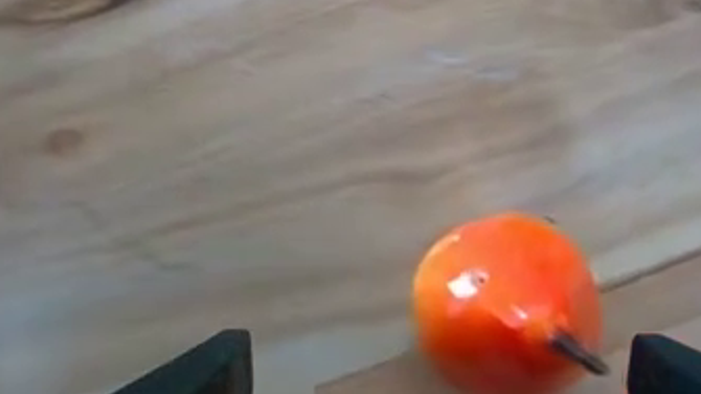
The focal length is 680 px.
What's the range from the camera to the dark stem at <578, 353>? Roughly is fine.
Approximately 11 centimetres
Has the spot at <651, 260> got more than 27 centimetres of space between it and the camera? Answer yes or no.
No
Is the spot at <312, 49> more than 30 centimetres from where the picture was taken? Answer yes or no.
No
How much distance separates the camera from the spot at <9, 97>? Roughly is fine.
Approximately 12 centimetres
